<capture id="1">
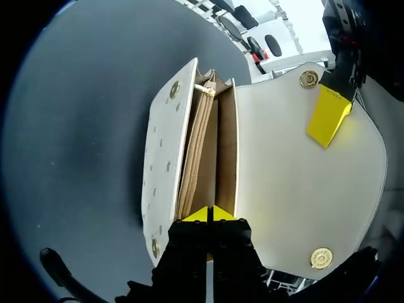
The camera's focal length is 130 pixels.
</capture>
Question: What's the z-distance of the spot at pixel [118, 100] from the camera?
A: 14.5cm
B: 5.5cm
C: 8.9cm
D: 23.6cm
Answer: A

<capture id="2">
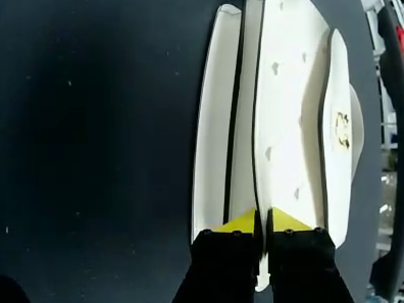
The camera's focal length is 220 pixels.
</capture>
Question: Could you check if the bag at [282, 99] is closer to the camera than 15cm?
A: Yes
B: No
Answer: A

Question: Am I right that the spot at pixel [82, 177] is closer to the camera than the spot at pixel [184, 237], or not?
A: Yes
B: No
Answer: A

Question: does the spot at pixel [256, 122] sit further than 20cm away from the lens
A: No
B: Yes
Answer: A

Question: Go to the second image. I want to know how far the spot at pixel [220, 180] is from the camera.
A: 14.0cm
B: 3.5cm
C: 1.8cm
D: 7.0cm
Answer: A

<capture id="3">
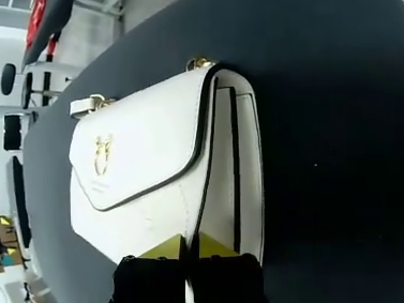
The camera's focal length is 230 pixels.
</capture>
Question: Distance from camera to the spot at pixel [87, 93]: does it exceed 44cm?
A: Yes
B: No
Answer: B

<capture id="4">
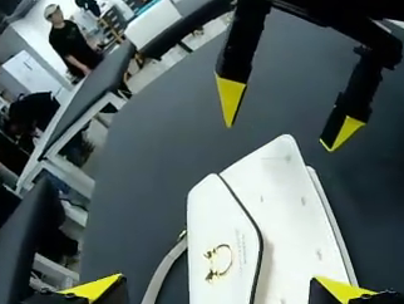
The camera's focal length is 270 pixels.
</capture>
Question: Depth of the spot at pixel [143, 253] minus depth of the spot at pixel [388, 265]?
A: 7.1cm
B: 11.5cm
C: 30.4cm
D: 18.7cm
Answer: D

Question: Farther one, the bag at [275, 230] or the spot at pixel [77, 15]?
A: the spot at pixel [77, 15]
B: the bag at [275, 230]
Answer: A

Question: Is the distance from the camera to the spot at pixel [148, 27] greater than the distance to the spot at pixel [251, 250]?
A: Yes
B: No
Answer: A

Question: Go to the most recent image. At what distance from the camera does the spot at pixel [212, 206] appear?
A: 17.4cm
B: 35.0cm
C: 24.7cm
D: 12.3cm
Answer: C

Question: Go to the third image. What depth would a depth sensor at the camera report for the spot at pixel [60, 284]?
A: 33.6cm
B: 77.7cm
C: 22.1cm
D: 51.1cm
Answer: D

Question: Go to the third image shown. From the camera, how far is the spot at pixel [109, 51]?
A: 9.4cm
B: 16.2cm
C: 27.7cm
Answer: C

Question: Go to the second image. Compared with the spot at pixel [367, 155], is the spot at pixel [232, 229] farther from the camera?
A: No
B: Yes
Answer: A

